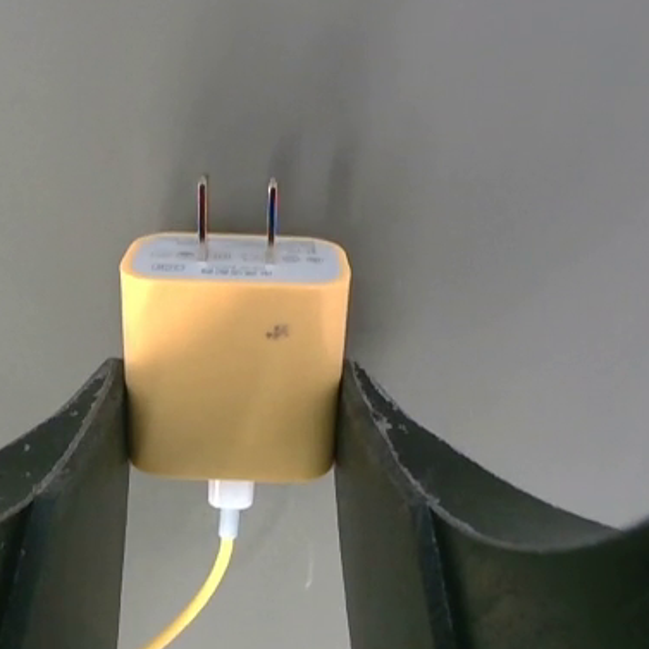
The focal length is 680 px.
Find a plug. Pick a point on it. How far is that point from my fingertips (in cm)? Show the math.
Where the fingertips would meet: at (239, 376), depth ≈ 14.9 cm
Plug: at (234, 317), depth ≈ 11.8 cm
Forward = object depth - fingertip depth = 11.8 - 14.9 = -3.1 cm
Right of the fingertips ≈ 0.0 cm
Down from the fingertips ≈ -1.4 cm
Total distance = √(forward² + right² + down²) = √((-3.1)² + 0.0² + (-1.4)²) = 3.4 cm
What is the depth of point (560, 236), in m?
0.151
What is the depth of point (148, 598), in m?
0.187
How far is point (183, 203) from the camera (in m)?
0.149
